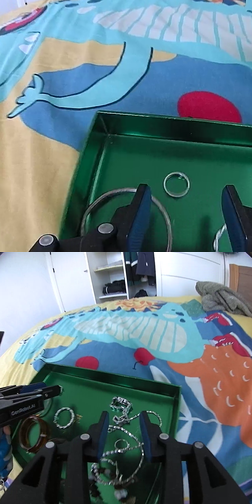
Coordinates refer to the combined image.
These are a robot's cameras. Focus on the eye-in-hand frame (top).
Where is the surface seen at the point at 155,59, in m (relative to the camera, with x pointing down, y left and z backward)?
(-0.086, -0.035, -0.255)

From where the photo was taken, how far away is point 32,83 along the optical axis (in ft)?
0.895

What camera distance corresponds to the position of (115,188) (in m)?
0.162

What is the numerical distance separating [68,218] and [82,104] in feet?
0.426

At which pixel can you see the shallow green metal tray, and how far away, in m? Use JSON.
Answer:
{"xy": [145, 129], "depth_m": 0.177}

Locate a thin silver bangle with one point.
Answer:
(95, 205)

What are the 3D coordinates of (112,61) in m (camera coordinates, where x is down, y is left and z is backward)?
(-0.087, 0.022, -0.270)

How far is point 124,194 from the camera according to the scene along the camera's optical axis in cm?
15.9

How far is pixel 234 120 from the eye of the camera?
0.180 metres

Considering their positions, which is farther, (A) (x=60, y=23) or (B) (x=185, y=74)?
(A) (x=60, y=23)

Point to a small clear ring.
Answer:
(177,184)

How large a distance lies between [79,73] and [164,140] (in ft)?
0.511

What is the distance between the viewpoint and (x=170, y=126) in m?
0.165

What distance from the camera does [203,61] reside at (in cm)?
23.9

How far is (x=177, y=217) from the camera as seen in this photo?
0.459ft

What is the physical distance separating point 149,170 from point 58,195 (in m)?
0.083

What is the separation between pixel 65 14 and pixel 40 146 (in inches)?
15.21

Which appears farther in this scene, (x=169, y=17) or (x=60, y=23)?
(x=60, y=23)

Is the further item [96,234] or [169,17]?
[169,17]

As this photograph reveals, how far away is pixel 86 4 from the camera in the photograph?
0.474 m
